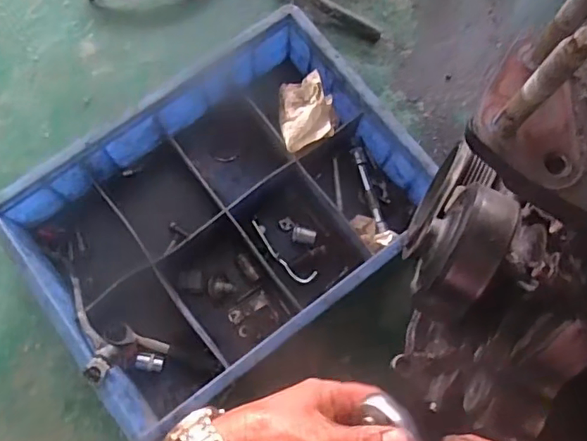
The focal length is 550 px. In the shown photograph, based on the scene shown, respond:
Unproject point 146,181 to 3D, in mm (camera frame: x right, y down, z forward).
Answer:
(-191, -50, 710)

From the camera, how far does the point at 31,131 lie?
2.347 feet

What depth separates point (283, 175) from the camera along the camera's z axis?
701mm

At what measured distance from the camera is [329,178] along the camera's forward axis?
2.305 ft

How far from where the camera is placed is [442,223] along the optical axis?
342mm

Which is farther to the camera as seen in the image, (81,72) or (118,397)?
(81,72)

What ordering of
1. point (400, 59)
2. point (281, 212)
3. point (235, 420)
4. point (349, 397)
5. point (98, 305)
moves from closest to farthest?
point (235, 420) → point (349, 397) → point (98, 305) → point (281, 212) → point (400, 59)

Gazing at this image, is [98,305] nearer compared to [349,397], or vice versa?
[349,397]

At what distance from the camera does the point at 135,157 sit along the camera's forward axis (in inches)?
26.95

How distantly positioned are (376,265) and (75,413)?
1.290 ft

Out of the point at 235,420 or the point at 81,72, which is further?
the point at 81,72

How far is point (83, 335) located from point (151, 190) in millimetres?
222

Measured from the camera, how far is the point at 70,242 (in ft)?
2.20

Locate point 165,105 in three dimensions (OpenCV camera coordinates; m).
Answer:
(-0.152, -0.136, 0.649)

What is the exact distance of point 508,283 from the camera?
311mm

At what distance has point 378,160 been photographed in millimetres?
702

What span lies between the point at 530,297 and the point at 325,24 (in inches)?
22.75

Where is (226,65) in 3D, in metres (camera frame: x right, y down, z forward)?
(-0.080, -0.185, 0.655)

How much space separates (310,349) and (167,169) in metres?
0.30

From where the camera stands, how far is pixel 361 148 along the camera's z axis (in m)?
0.70

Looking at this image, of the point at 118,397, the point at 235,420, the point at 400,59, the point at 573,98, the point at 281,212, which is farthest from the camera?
the point at 400,59

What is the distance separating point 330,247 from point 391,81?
0.26 metres

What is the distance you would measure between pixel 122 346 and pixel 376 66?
49.5 cm
